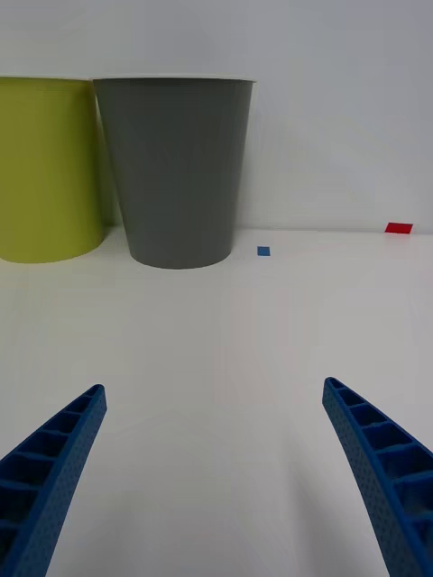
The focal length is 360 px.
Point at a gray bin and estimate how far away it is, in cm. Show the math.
Position in the image: (176, 163)
Edge pixels: (171, 268), (173, 78)
Span in the image = √((173 − 171)² + (268 − 78)²) = 190 px
True span ≈ 22.5 cm
Depth = focal length × true span / span in the image = 360 × 22.5 / 190 = 42.6 cm
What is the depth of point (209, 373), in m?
0.301
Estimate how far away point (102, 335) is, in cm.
34.8
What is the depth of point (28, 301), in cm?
40.5
